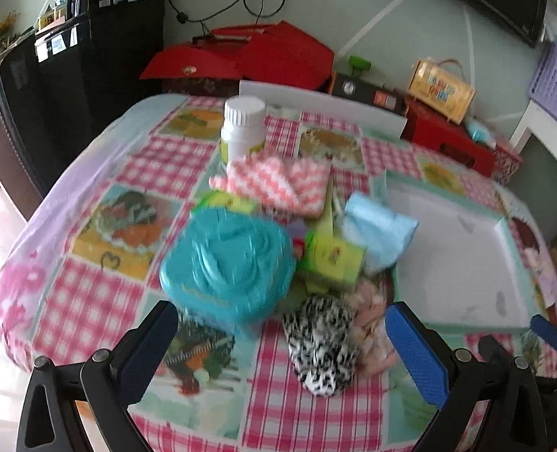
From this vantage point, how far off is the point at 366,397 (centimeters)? 17.2
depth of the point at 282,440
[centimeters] 14.2
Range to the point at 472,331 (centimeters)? 20.6
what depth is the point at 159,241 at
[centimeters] 25.1
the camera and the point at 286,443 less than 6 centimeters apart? nope
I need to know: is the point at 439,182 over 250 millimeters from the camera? yep
